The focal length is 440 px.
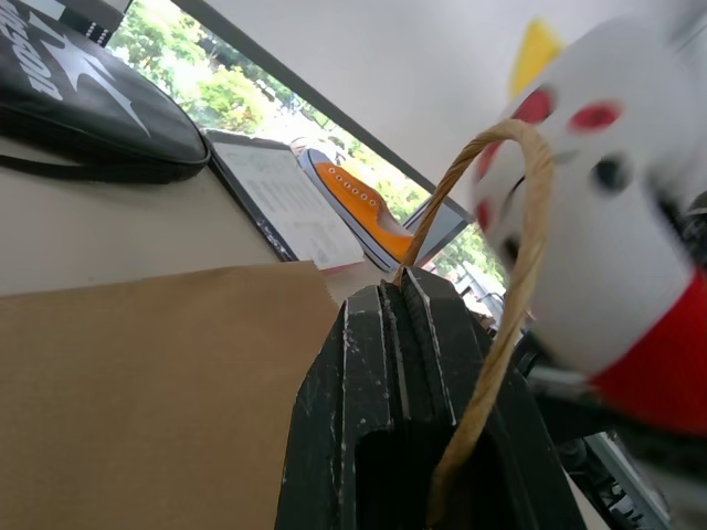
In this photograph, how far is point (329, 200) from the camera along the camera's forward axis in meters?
0.720

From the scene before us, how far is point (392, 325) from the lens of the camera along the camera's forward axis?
72 millimetres

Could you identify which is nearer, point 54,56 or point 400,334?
point 400,334

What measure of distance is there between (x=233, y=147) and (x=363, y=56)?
1.100ft

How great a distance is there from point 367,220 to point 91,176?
449 mm

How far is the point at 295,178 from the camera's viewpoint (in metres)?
0.605

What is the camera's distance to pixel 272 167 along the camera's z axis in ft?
1.888

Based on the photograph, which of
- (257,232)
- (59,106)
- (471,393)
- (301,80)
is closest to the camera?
(471,393)

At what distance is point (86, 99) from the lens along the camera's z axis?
1.175 ft

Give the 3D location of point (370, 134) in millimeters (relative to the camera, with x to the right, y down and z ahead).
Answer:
(35, -259, 862)

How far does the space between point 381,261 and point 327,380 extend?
2.135ft

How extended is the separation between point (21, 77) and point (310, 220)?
1.025ft

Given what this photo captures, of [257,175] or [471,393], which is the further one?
[257,175]

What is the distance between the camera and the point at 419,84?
830mm

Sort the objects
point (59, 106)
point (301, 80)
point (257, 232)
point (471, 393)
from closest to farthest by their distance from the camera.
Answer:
point (471, 393)
point (59, 106)
point (257, 232)
point (301, 80)

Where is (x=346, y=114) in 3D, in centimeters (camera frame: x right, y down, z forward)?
(-1.2, -27.9, 80.6)

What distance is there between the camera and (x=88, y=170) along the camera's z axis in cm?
33.4

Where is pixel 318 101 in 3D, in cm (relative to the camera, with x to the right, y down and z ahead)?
(-5.9, -28.6, 75.9)

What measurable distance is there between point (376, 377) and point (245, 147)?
0.544 metres

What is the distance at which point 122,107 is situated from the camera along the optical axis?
0.395 m

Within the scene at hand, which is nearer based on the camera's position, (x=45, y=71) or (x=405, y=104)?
(x=45, y=71)

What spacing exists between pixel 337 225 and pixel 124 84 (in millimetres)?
292

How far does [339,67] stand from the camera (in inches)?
28.95
